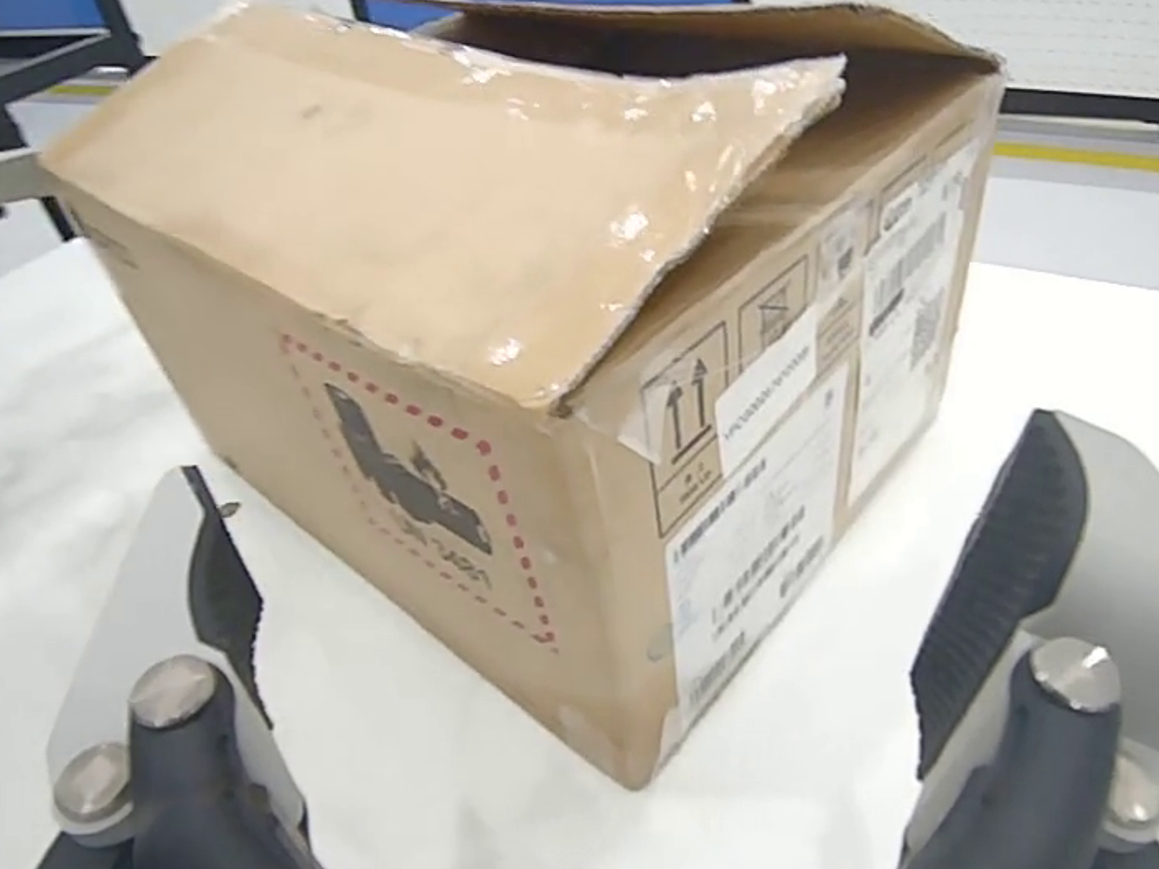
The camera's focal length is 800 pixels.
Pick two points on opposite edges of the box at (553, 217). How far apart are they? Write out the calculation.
Physical span ~ 30.0 cm
Edge pixels: (303, 14), (878, 481)
Span in pixels = sqrt((878 - 303)**2 + (481 - 14)**2) = 741 px
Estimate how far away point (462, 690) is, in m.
0.306
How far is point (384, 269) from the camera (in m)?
0.209
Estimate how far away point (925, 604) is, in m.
0.315
